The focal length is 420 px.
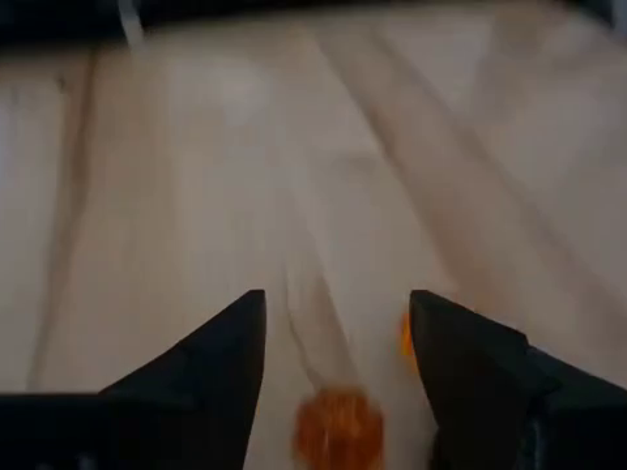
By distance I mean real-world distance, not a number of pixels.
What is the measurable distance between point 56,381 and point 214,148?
0.381ft

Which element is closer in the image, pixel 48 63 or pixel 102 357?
pixel 102 357

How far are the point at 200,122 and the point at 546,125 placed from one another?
0.171 m

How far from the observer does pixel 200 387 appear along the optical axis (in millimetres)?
59

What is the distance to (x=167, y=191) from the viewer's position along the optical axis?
0.585ft

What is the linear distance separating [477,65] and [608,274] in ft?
0.499

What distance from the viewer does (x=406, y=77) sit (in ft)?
0.783

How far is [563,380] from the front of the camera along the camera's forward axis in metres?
0.063

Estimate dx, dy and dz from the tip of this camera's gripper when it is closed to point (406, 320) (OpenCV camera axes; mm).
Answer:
(21, 7, 27)

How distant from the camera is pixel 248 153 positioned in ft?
0.638

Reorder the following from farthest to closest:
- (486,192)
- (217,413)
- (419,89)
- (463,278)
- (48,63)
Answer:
(48,63), (419,89), (486,192), (463,278), (217,413)

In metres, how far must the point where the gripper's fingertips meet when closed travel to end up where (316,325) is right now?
0.029

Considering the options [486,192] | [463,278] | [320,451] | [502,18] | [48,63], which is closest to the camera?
[320,451]

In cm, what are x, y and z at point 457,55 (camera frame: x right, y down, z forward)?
(8.7, -10.9, 25.7)

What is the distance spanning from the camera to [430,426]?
0.115 metres

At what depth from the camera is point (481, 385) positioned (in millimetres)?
74

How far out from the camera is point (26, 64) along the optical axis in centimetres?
25.5

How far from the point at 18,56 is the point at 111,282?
0.205 meters

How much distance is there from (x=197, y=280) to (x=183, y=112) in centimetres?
10.8

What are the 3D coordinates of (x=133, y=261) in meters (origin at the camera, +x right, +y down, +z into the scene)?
(-0.066, 0.010, 0.154)

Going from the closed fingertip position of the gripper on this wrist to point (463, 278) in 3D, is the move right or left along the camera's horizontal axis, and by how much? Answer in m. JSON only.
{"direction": "right", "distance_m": 0.043}

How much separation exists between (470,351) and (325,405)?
0.055 meters

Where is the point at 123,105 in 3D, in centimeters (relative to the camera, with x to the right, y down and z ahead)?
(-10.1, -6.9, 22.4)

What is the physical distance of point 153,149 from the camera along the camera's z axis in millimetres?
198

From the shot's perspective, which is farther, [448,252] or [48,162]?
[48,162]

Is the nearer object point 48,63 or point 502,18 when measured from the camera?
point 48,63

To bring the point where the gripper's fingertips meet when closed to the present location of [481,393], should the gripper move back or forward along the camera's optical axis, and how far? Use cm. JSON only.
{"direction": "back", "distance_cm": 3.5}
